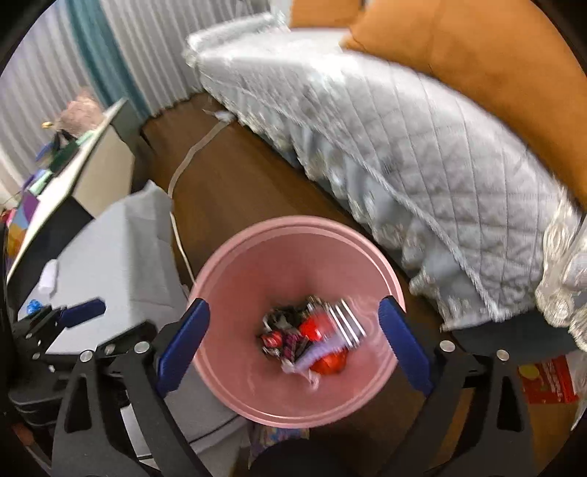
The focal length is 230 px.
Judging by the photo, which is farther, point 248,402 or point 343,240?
point 343,240

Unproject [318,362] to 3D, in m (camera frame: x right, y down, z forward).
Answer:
(0.043, 0.212, 0.352)

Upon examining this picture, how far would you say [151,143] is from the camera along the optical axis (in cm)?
123.3

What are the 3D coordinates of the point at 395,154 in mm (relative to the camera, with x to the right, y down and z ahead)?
(134, -113, 258)

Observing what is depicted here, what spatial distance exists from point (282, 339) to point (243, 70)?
72.2 centimetres

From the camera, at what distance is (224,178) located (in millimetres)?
815

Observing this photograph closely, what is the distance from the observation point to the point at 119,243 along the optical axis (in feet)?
0.96

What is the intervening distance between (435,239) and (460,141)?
149mm

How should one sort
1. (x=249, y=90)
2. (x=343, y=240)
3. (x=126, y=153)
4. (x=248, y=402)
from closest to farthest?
(x=248, y=402) < (x=343, y=240) < (x=249, y=90) < (x=126, y=153)

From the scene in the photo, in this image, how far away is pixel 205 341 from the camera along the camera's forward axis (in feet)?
0.78

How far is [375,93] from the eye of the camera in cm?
23.0

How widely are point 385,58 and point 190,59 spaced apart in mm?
1536

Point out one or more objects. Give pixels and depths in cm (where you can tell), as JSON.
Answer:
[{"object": "red packet", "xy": [549, 378]}, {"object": "wrappers", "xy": [311, 334], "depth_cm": 36.7}, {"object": "bin", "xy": [256, 264], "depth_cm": 32.2}]

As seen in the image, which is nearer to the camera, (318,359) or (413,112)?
(413,112)

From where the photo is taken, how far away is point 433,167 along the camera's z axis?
214mm

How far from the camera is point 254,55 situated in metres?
0.46

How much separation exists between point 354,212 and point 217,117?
1152mm

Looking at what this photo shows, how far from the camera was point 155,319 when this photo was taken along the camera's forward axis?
0.815ft
